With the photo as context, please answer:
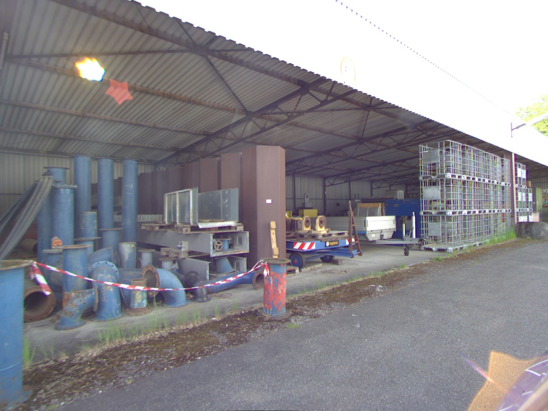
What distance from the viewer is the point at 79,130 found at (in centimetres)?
1324

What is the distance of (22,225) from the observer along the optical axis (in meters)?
4.97

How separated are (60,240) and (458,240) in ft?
40.7

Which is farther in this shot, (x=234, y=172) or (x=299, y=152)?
(x=299, y=152)

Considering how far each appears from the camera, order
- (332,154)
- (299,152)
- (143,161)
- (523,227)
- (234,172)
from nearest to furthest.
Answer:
(234,172) → (523,227) → (143,161) → (299,152) → (332,154)

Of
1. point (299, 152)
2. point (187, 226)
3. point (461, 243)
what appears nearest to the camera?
point (187, 226)

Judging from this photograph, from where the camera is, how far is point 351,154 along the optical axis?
22.1 meters

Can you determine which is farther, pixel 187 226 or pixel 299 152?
pixel 299 152

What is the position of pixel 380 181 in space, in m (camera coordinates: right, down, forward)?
(10.97, -2.43, 35.53)

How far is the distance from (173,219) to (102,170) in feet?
6.02

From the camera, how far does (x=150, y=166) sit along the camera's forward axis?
18.8 meters

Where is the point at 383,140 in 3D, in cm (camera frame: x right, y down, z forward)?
(622, -355, 1948)

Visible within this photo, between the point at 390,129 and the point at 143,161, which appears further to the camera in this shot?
the point at 143,161

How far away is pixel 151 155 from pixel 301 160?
878cm

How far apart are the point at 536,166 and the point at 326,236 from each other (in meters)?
39.3

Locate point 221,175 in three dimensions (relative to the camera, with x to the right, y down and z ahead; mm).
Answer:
(-1266, -690, 8042)

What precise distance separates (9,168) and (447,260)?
56.5 ft

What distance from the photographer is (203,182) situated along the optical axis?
859 centimetres

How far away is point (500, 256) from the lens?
10058mm

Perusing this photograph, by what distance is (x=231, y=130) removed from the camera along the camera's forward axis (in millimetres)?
13521

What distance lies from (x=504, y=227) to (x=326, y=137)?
30.4ft

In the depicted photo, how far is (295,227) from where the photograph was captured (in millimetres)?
8962

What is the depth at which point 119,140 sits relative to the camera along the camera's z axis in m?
14.9
